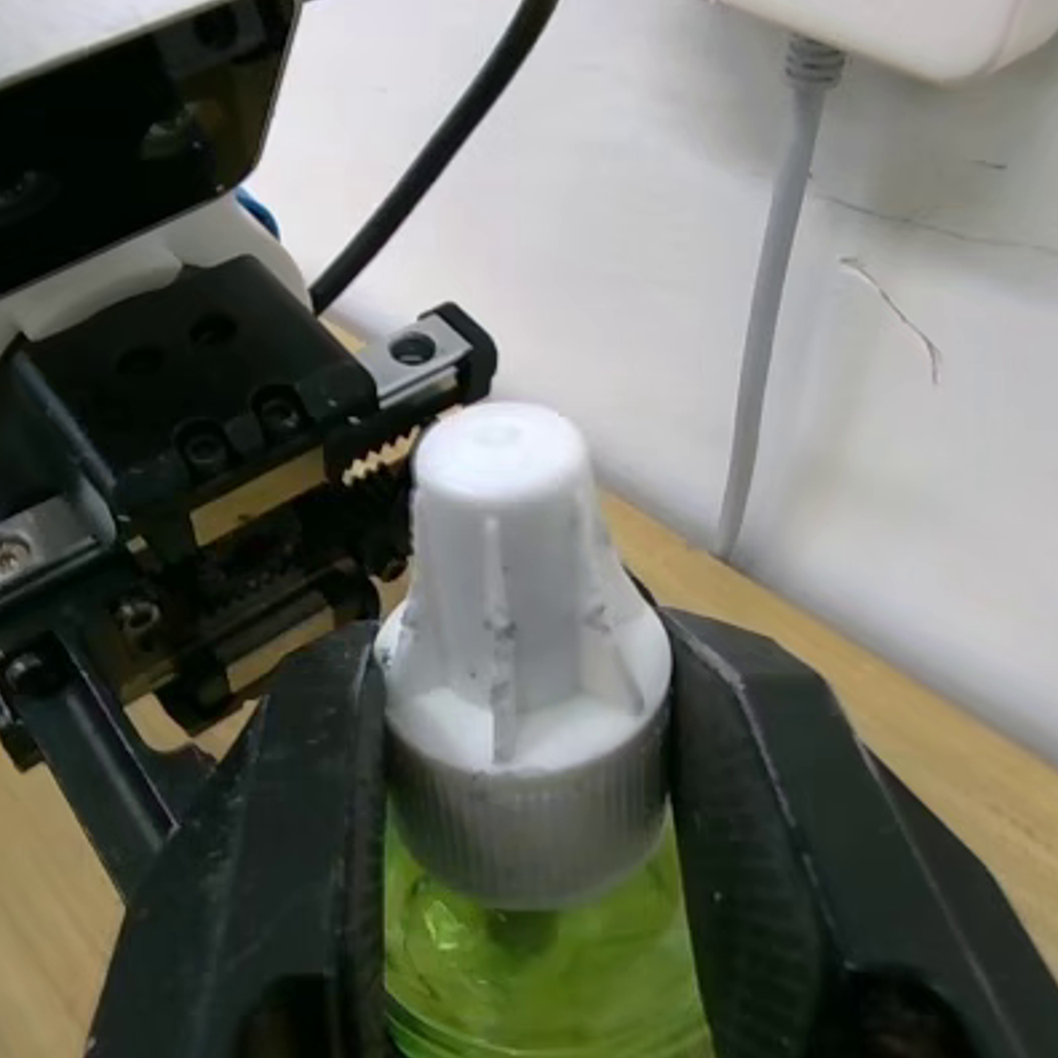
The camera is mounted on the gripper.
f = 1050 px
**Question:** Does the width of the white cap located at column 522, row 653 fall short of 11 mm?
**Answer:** no

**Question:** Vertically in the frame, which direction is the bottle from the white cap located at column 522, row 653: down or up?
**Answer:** down

